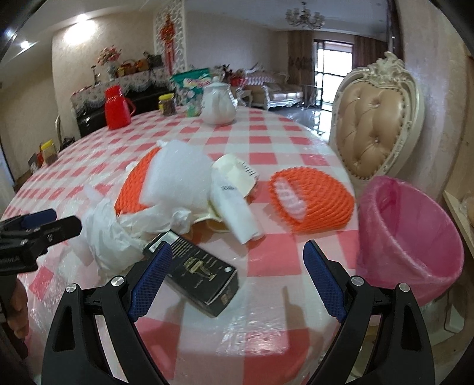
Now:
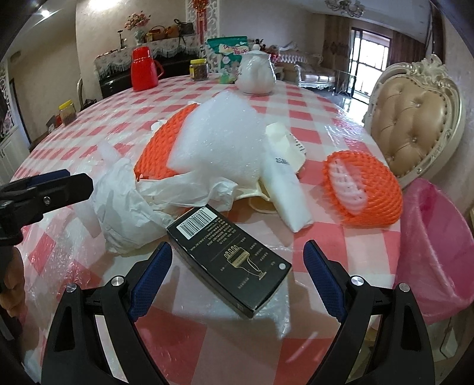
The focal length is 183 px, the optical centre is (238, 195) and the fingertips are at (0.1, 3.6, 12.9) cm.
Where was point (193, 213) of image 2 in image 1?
[161, 237]
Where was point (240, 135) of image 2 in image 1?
[189, 172]
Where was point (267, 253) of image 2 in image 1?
[216, 261]
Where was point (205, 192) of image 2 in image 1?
[168, 219]
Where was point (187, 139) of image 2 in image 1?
[151, 179]
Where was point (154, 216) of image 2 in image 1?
[133, 242]
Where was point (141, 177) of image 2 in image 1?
[121, 212]
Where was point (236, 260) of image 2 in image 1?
[192, 268]
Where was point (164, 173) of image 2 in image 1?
[138, 208]
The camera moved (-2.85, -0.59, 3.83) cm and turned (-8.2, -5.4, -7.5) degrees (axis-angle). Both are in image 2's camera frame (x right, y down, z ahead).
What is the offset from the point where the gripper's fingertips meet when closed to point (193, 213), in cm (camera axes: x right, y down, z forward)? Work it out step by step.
Match in image 1: (161, 237)
Lens distortion: too large to triangulate
Depth by eye ≈ 13.3 cm
Right of the camera ≈ -3.4 cm
Down from the camera ≈ 1.4 cm
From the fingertips = (right, down, depth) - fingertips = (-3.4, 1.4, 13.3) - (0.1, 3.6, 12.9) = (-3.5, -2.2, 0.4) cm
Would the fingertips close on that exact spot? no
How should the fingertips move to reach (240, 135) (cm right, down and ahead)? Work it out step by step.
Match in image 1: (189, 172)
Lens distortion: small
With the camera's turn undone = (189, 172) rotated by (8.2, 5.4, 7.5) degrees = (211, 140)
Disparity in x = 211 - 240 = -29 px
Pixels from centre = 211 - 238 = -27 px
Depth = (focal length · move right - pixels from centre · move ahead) / disparity = (183 · (-2.85) - (-27) · 3.83) / (-29) = (-521.55 - (-103.41)) / (-29) = -418.14 / (-29) = 14.4 cm
Right of the camera ≈ 0.1 cm
Down from the camera ≈ -4.9 cm
From the fingertips = (right, down, depth) - fingertips = (0.1, -4.9, 14.4) - (0.1, 3.6, 12.9) = (0.0, -8.5, 1.5) cm
Would the fingertips close on that exact spot? no
